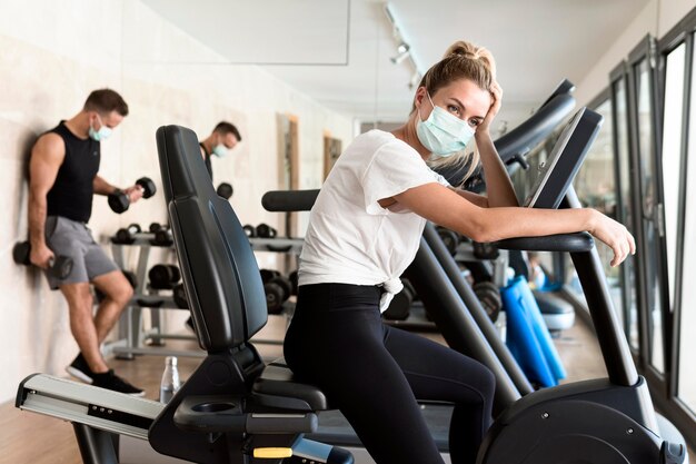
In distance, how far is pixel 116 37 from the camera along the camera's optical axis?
15.9ft

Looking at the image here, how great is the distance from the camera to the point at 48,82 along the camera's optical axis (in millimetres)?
3990

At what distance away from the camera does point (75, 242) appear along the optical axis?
150 inches

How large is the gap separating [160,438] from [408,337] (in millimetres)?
546

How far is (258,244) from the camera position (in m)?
4.73

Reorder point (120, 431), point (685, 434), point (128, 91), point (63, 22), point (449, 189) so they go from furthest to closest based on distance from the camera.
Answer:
point (128, 91)
point (63, 22)
point (685, 434)
point (120, 431)
point (449, 189)

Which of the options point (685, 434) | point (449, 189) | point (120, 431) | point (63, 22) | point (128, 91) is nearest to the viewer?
point (449, 189)

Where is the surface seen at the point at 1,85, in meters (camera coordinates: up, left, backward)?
(0.65, 1.53, -3.60)

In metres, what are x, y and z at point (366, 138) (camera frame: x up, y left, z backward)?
(0.17, -0.03, -1.48)

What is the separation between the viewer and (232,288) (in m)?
1.58

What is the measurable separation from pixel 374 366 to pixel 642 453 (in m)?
0.56

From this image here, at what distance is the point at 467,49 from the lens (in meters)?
1.64

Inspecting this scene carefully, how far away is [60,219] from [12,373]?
733mm

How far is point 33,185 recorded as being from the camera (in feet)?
12.1

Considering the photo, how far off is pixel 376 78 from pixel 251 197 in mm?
1095

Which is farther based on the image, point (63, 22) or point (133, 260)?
point (133, 260)

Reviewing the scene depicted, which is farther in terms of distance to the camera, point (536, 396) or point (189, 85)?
point (189, 85)

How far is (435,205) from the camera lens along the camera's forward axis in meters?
1.38

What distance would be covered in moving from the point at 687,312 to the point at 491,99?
96.6 inches

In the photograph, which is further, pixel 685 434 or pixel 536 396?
pixel 685 434

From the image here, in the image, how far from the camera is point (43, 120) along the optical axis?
156 inches

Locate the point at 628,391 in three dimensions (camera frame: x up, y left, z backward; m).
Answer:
(-0.31, -0.55, -1.59)

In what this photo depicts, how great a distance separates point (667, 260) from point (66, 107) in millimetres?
3087
